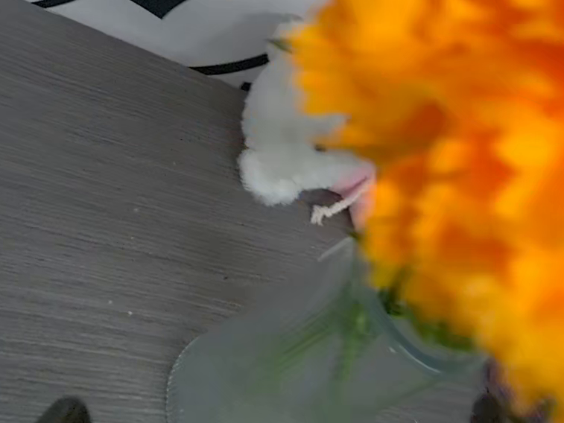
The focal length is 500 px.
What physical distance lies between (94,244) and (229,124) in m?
0.172

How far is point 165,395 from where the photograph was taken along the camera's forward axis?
330 millimetres

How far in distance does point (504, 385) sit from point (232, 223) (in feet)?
0.927

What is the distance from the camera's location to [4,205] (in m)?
0.331

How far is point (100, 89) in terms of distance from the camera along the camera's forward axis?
41.0cm

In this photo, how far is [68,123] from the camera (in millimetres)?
382

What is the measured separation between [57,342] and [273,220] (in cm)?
19.3

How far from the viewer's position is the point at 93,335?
324 millimetres

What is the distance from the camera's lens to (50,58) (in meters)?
0.398

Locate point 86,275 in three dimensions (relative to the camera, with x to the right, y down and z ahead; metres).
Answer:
(-0.131, 0.038, 0.338)

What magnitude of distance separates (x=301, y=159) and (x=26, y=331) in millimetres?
229

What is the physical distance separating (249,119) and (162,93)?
3.38 inches

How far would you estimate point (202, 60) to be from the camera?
19.19 inches

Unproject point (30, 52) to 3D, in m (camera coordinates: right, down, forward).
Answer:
(-0.206, -0.123, 0.391)

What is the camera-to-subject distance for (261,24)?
0.460 meters

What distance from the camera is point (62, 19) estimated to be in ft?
1.381

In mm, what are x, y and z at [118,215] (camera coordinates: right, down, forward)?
(-120, 1, 369)
